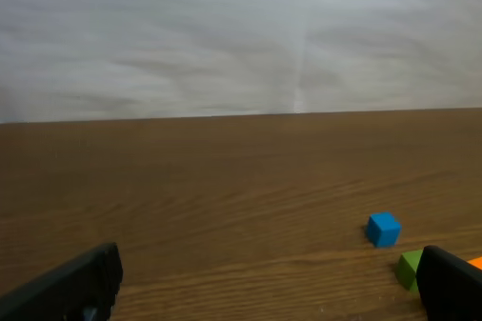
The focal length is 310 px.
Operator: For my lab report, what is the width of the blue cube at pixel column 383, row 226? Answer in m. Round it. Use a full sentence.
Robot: The blue cube at pixel column 383, row 226 measures 0.04 m across.
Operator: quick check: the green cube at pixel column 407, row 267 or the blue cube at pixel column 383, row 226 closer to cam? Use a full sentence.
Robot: Depth-wise, of the green cube at pixel column 407, row 267 and the blue cube at pixel column 383, row 226, the nearer is the green cube.
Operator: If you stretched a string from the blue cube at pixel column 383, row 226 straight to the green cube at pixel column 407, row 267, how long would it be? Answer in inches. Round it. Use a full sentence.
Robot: The segment joining the blue cube at pixel column 383, row 226 and the green cube at pixel column 407, row 267 has a length of 2 in.
